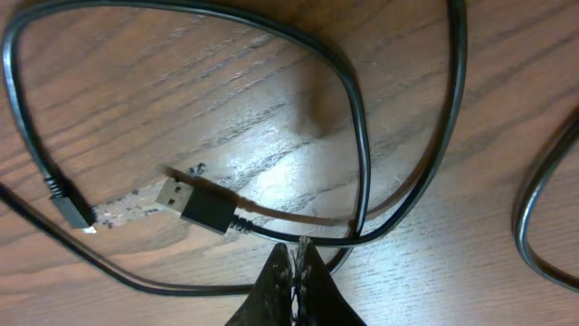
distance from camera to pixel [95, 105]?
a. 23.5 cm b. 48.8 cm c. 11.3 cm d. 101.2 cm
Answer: c.
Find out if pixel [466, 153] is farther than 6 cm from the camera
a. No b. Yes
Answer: b.
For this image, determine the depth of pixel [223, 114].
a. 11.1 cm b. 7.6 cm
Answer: a.
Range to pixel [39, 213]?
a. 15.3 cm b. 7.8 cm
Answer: a.
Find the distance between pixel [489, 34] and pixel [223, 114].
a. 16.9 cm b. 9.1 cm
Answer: b.
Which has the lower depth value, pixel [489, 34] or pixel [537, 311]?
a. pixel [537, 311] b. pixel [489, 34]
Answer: b.
